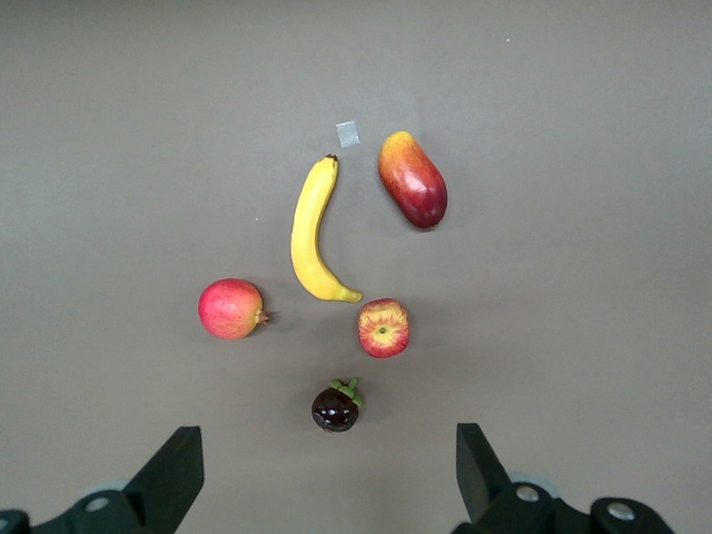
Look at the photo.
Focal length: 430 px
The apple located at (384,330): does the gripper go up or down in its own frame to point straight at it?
down
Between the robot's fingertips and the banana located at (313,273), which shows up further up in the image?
the banana located at (313,273)
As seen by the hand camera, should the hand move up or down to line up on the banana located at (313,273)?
up
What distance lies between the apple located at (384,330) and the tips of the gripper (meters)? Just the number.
0.367
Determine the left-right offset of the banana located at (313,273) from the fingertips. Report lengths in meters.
left by 0.049
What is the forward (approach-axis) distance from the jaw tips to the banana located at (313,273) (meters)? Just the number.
0.389
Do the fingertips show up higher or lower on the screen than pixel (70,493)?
higher
